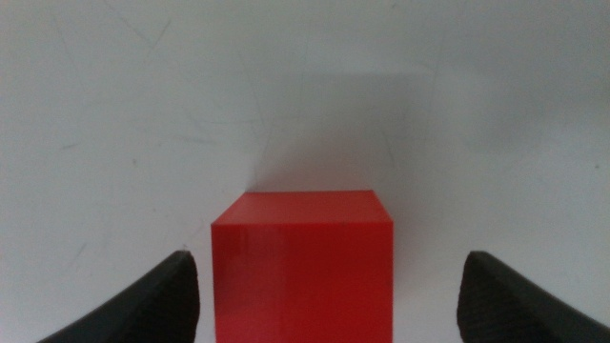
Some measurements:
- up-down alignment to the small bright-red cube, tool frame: 0.7 centimeters up
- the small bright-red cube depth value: 11.6 centimeters
